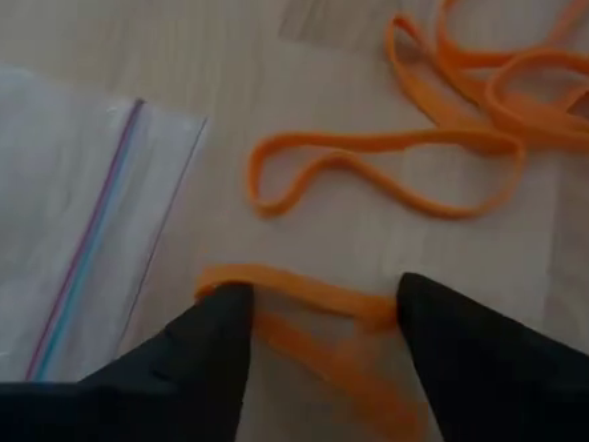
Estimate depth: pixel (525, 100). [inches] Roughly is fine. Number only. 5
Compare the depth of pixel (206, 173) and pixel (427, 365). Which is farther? pixel (206, 173)
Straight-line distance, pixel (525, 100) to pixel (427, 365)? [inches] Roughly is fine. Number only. 3
